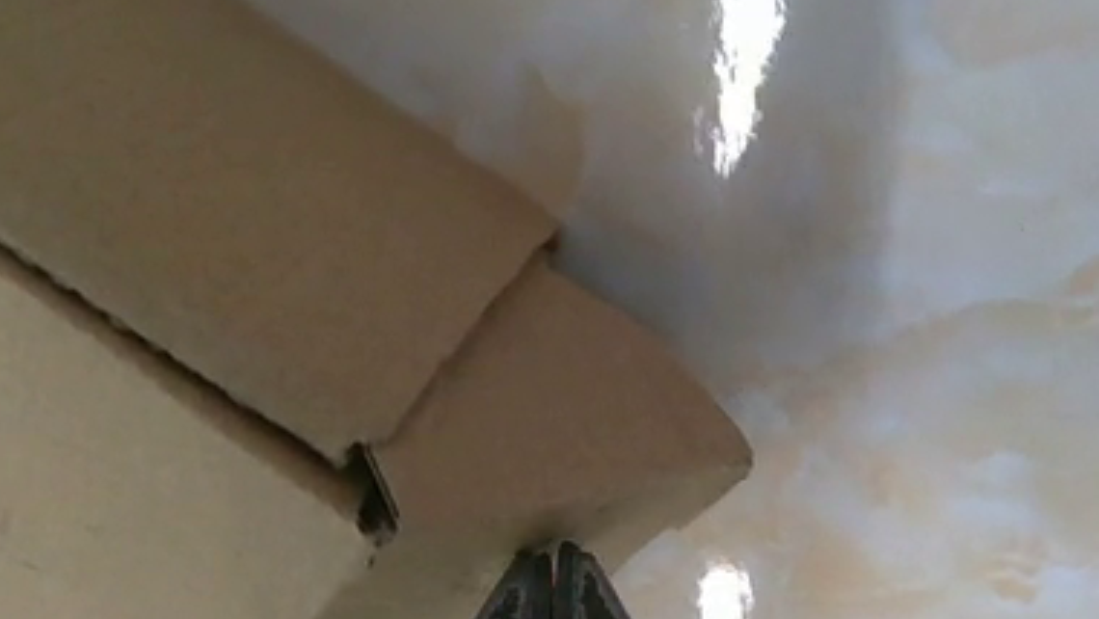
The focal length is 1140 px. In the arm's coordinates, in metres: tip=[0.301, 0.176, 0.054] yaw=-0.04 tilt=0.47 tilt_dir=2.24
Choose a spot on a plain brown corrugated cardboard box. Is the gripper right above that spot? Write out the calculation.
Plain brown corrugated cardboard box: pixel (1, 527)
Going straight down, the gripper lands at: (640, 422)
Offset right in the picture: about -0.064 m
Offset up in the picture: about 0.009 m (as if seen from straight overhead; perspective puts the point's pixel below the landing spot)
Picture right, in the arm's axes = (cos(yaw), sin(yaw)) = (cos(-0.04), sin(-0.04)) = (0.999, -0.040)
Picture up, in the arm's axes = (-sin(yaw), cos(yaw)) = (0.040, 0.999)
Move = offset right * picture right + offset up * picture up = -0.064 * (0.999, -0.040) + 0.009 * (0.040, 0.999) = (-0.064, 0.012) m
Goal = tip + move = (0.301, 0.176) + (-0.064, 0.012) = (0.237, 0.188) m
Length of the move = sqrt((-0.064)^2 + 0.012^2) = 0.065 m
Lined up (within 0.02 m)? 0.065 >= 0.02, so no
